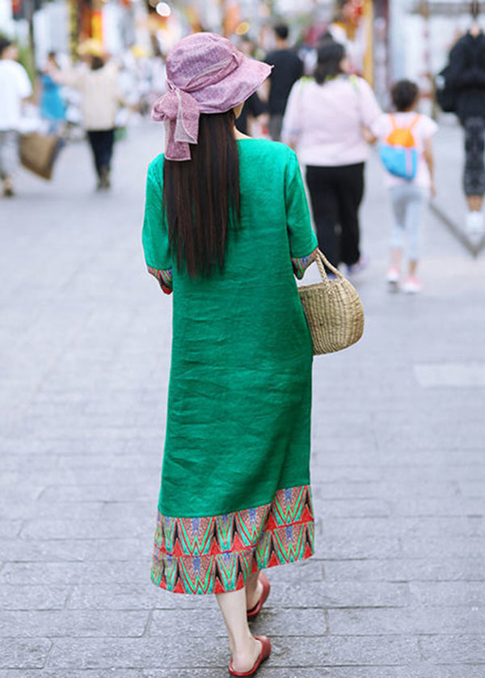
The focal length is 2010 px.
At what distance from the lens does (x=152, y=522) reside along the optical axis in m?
7.34

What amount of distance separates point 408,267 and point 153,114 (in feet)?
33.8

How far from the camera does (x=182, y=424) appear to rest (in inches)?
208

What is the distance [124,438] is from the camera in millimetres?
8978

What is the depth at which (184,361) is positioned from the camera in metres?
5.26

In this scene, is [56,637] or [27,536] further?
[27,536]

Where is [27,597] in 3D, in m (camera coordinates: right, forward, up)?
(-0.68, 6.32, -0.81)

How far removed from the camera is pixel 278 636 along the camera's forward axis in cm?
586

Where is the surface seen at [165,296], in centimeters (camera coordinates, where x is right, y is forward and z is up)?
(-55, 1424, 30)

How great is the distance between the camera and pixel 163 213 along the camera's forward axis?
16.9 ft

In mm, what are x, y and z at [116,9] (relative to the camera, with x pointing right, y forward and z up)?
(-4280, 68404, 11216)

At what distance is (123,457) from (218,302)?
3.45 metres

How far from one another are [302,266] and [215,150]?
47 cm

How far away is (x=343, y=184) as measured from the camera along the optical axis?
44.4 ft

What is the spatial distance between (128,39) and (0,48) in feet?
160

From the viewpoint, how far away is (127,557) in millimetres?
6809

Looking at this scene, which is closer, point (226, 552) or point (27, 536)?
point (226, 552)

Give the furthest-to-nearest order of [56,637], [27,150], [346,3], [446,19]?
[346,3], [446,19], [27,150], [56,637]

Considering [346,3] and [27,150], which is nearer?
[27,150]

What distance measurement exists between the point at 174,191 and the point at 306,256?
0.40 metres

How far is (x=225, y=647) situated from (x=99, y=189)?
64.8 feet

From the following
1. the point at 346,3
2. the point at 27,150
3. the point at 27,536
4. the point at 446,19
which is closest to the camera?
the point at 27,536

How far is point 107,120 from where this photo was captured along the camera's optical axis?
24803mm
